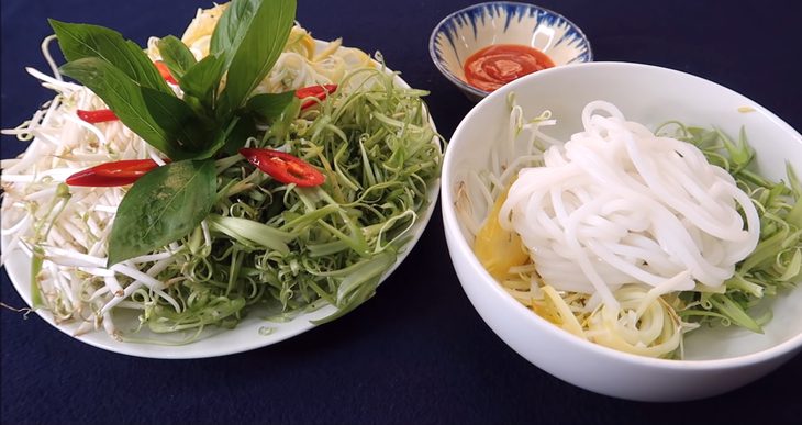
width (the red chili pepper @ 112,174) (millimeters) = 11
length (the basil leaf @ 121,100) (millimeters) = 65
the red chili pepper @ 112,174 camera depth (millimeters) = 410
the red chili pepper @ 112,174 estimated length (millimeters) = 47
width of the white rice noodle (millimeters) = 112
